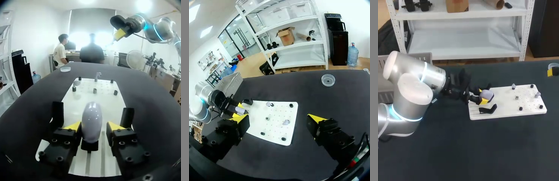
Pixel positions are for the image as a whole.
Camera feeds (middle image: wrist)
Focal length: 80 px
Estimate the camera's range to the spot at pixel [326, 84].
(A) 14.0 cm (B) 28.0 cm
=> B
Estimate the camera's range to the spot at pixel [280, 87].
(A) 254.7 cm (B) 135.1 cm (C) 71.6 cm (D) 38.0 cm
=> D
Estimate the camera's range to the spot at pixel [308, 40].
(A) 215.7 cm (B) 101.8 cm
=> B
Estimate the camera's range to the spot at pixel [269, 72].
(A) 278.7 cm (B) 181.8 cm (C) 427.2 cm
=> B
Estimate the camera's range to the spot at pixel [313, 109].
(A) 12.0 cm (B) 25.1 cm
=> B
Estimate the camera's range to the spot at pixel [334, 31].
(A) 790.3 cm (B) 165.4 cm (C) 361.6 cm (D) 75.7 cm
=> D
